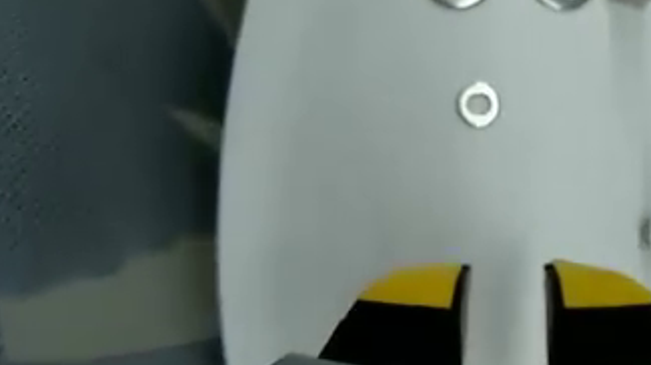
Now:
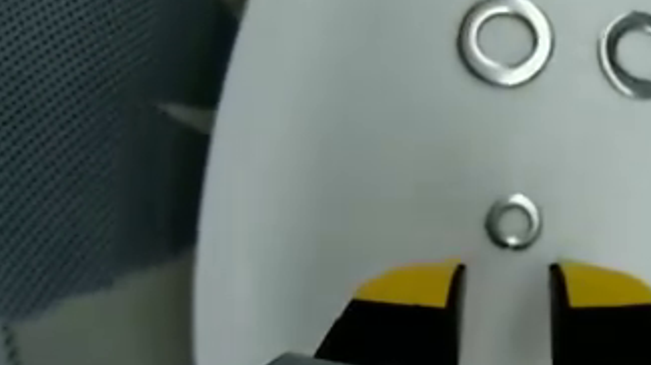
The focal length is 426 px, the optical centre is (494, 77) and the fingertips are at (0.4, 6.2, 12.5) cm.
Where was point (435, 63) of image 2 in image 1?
out of view
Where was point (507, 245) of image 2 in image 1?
[476, 134]
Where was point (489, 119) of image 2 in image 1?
[450, 33]
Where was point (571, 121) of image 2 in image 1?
[512, 30]
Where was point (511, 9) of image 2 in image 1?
out of view
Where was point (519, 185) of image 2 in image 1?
[478, 79]
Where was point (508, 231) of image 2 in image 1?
[473, 113]
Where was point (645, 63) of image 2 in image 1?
out of view
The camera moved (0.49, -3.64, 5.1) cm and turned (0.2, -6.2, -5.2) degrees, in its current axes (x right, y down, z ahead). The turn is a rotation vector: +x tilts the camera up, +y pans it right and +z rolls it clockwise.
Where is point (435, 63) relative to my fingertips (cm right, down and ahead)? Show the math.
Same point in image 1: out of view, so can't triangulate
Depth ~ 15.5 cm
Right of the camera = (x - centre x) * depth / focal length = (435 - 494) * 15.5 / 426 = -2.1 cm
Down from the camera = (y - centre y) * depth / focal length = (63 - 77) * 15.5 / 426 = -0.5 cm
Offset = (right, down, depth) - fingertips = (-2.1, -0.5, 15.5) - (0.4, 6.2, 12.5) = (-2.5, -6.7, 3.0) cm
Between the fingers? no
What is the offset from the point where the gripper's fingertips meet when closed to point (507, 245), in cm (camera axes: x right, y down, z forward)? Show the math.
Same point in image 1: (476, 134)
Lens distortion: too large to triangulate
Depth ~ 13.7 cm
Right of the camera ~ 0.5 cm
Down from the camera ~ 5.7 cm
Offset = (right, down, depth) - fingertips = (0.5, 5.7, 13.7) - (0.4, 6.2, 12.5) = (0.1, -0.5, 1.2) cm
Between the fingers? maybe
